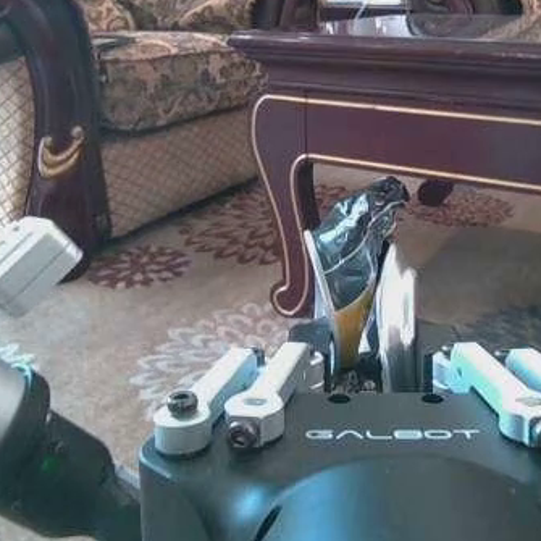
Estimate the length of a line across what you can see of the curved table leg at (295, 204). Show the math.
Physical size ≈ 7.7 cm
Edge pixels: (272, 207), (315, 202)
Size in the image = √((315 − 272)² + (207 − 202)²) = 43 px
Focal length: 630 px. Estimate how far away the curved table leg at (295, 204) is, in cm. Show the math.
Distance from the camera = focal length × physical size ÷ size in the image = 630 × 7.7 ÷ 43 = 112.8 cm
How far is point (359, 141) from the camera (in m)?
1.009
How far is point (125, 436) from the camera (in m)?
0.871
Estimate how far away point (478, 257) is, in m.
1.442
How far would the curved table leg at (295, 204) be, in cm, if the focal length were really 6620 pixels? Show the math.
Distance from the camera = focal length × physical size ÷ size in the image = 6620 × 7.7 ÷ 43 = 1185.4 cm
